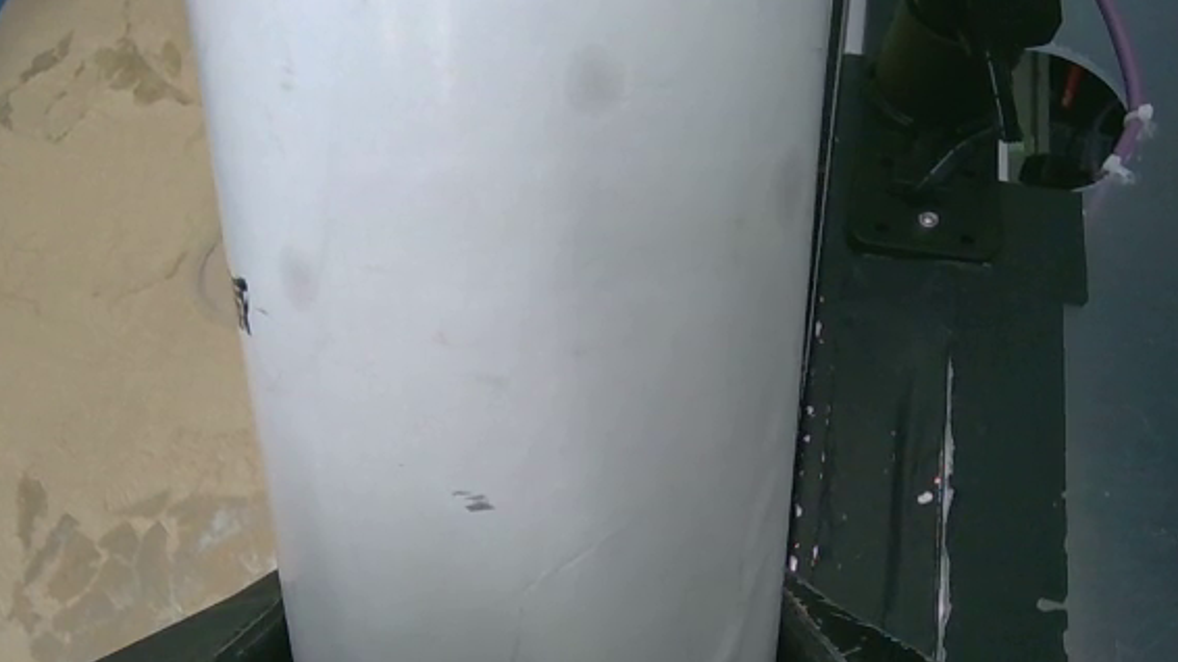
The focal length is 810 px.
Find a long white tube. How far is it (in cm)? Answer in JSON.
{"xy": [513, 142], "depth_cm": 6.1}
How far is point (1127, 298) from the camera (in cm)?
37.7
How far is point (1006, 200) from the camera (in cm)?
40.0
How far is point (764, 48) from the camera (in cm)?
6.6
